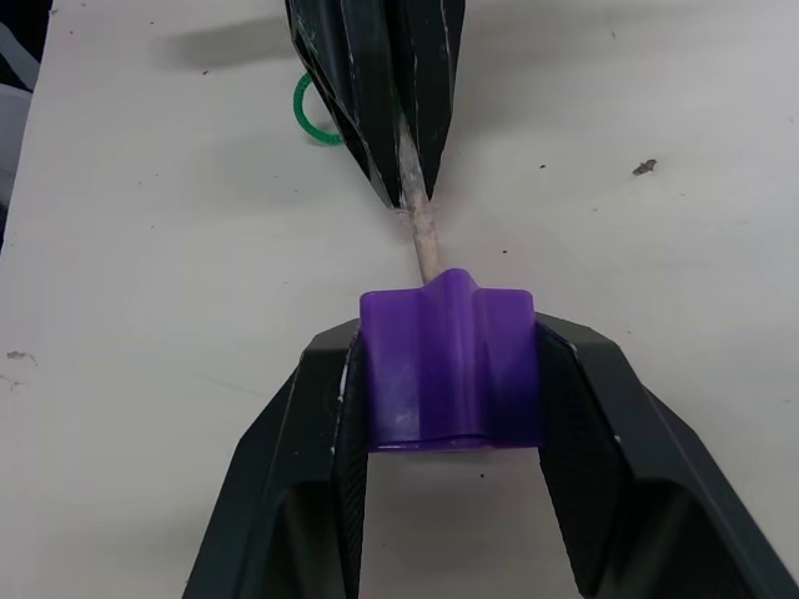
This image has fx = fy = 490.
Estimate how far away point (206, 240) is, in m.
0.122
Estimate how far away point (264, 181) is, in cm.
12.8
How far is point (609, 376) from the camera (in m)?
0.069
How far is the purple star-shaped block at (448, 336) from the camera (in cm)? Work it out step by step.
True size ≈ 2.9 cm
Edge pixels: (445, 271), (455, 450)
Size in the image = √((455 − 445)² + (450 − 271)²) = 179 px
Depth = focal length × true size / size in the image = 490 × 2.9 / 179 = 7.9 cm
